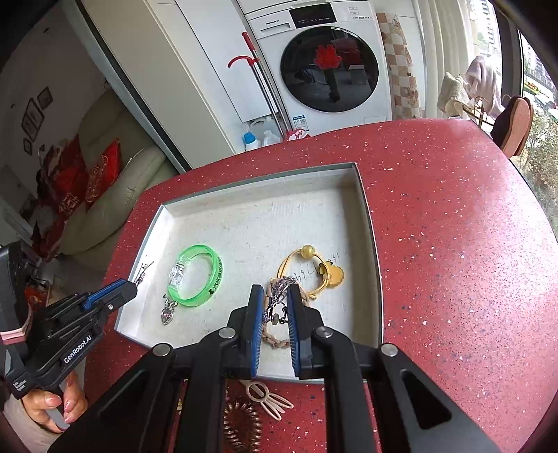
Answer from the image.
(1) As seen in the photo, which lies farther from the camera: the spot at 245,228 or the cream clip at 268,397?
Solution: My answer is the spot at 245,228.
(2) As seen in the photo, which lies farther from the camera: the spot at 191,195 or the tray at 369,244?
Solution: My answer is the spot at 191,195.
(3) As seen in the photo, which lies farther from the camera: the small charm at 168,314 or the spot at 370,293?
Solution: My answer is the small charm at 168,314.
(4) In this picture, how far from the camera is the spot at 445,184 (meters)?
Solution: It's roughly 0.194 meters from the lens.
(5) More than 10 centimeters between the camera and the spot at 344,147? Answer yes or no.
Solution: yes
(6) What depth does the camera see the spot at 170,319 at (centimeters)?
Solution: 21.9 centimeters or so.
